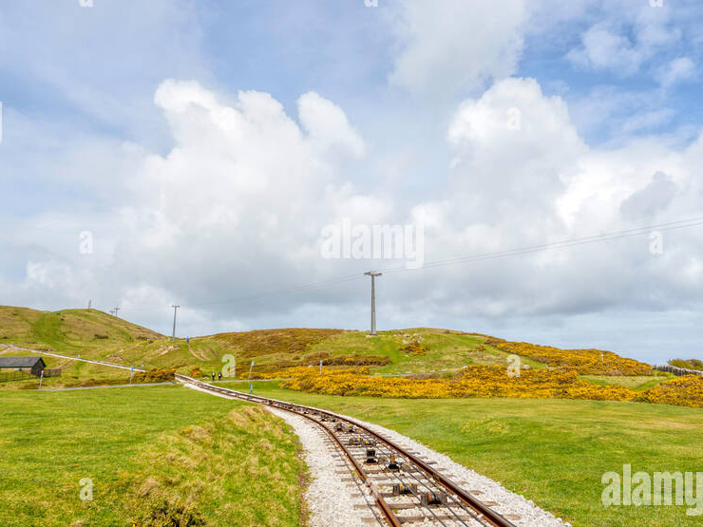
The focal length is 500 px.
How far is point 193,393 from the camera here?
187ft

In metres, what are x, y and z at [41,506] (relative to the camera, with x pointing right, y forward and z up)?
(-7.09, 11.52, -5.69)

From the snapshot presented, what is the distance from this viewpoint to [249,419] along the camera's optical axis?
30.9 m

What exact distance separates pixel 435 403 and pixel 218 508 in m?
35.6

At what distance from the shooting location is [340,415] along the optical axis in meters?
42.0

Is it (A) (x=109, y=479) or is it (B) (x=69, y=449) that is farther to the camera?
(B) (x=69, y=449)

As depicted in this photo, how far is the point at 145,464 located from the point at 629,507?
1546cm

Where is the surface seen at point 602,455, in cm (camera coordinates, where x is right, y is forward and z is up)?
(1107, 2104, -859)

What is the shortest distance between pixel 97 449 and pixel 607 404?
131 feet

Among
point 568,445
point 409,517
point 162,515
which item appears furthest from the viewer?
point 568,445

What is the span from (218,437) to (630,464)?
1821cm

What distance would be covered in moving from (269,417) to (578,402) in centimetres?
2841

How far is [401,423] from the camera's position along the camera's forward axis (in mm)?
36352

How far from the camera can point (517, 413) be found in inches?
1358

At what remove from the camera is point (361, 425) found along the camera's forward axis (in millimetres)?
34234

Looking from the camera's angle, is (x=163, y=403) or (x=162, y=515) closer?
(x=162, y=515)

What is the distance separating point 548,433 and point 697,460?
7.66m

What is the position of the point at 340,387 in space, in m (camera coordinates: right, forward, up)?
(-1.24, 63.34, -16.48)

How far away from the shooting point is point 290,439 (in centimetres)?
2888

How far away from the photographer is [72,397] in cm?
3736

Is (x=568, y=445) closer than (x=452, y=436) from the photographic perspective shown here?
Yes

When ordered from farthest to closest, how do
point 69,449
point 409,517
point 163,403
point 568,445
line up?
point 163,403 > point 568,445 > point 69,449 > point 409,517

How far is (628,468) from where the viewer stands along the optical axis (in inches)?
735
